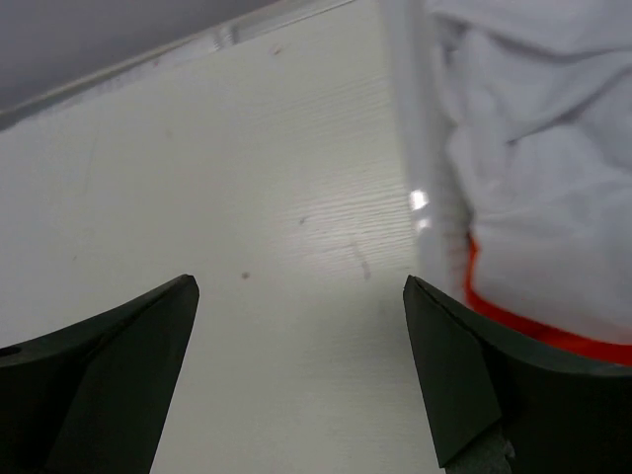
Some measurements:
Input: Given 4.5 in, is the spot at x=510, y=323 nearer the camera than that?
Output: No
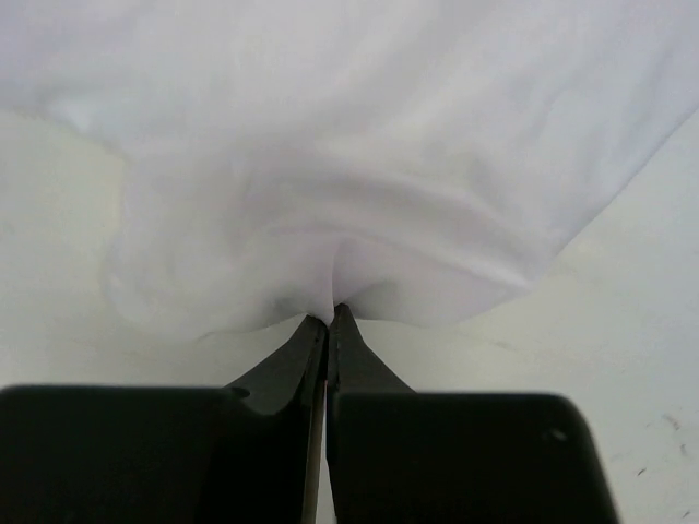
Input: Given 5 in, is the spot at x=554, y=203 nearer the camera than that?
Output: No
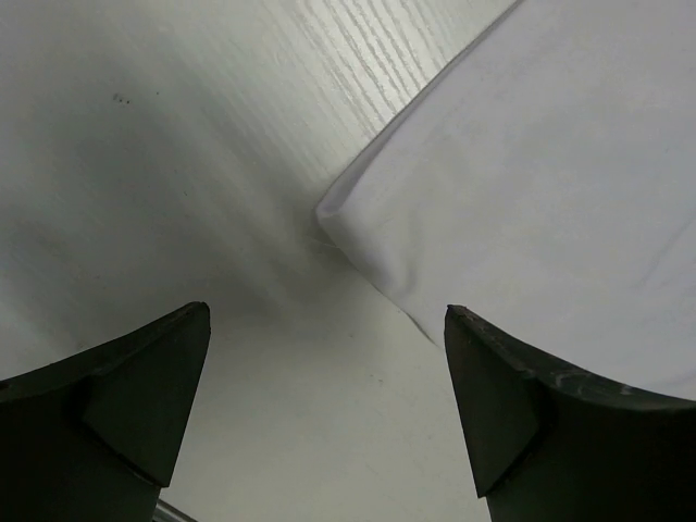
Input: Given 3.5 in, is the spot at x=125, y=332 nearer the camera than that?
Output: No
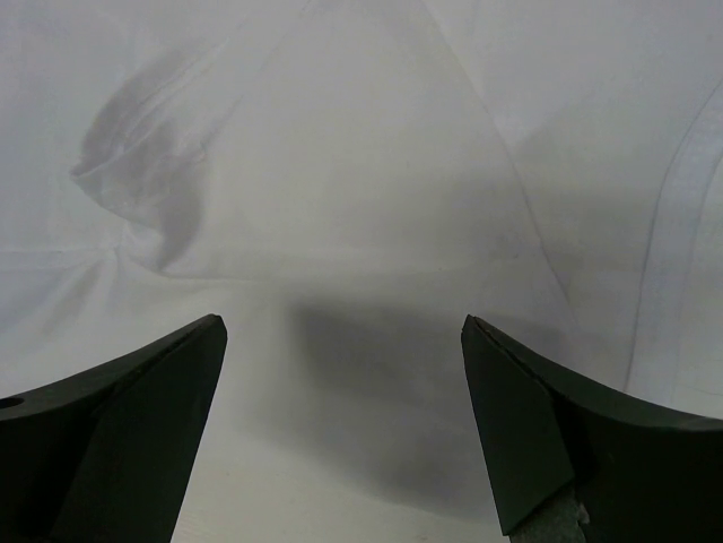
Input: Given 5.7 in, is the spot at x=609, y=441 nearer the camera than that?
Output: Yes
